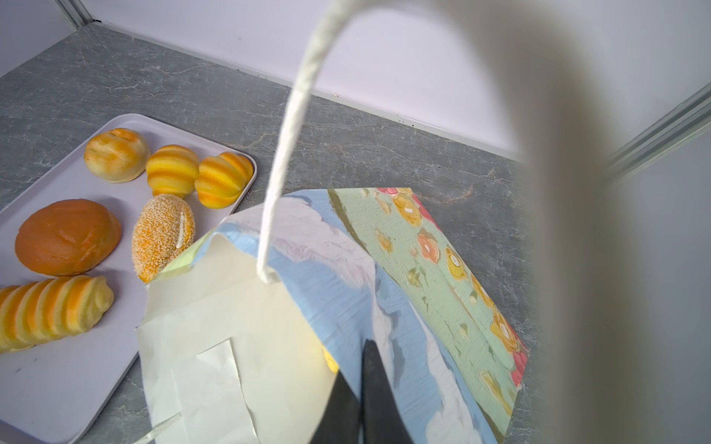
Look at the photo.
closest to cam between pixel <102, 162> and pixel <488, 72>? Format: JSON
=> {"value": "pixel <102, 162>"}
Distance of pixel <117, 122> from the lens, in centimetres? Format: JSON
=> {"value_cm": 42.9}
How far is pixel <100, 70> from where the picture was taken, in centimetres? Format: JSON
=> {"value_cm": 49.3}
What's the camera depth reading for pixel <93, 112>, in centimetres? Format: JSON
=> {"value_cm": 44.5}
